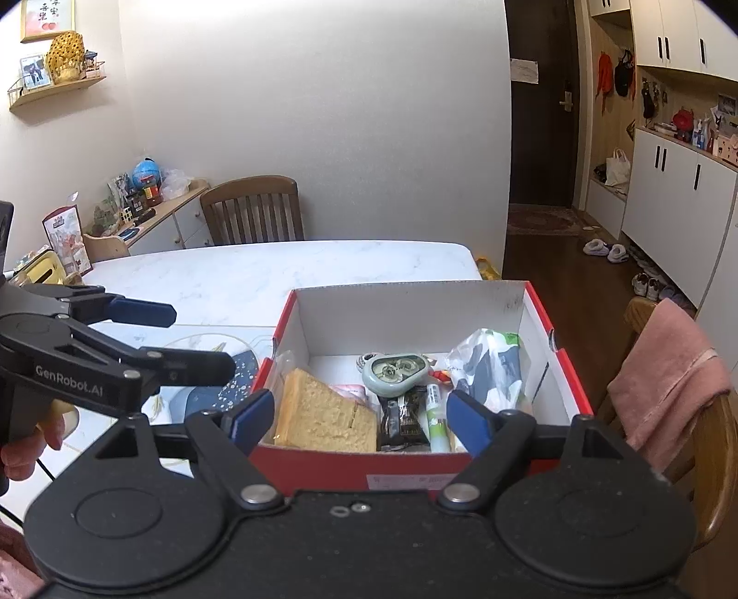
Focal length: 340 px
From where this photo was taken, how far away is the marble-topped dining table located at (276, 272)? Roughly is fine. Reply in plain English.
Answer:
Seen from the camera, the marble-topped dining table located at (276, 272) lies at a depth of 26 inches.
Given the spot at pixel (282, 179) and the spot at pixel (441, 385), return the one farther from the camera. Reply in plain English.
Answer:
Between the spot at pixel (282, 179) and the spot at pixel (441, 385), the one lying at greater depth is the spot at pixel (282, 179).
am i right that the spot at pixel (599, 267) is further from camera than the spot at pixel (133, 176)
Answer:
yes
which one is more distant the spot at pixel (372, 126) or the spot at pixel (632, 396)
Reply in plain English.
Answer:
Between the spot at pixel (632, 396) and the spot at pixel (372, 126), the one that lies farther from the camera is the spot at pixel (372, 126).
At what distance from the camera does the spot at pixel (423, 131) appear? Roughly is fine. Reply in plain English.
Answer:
The spot at pixel (423, 131) sits 45 inches from the camera.
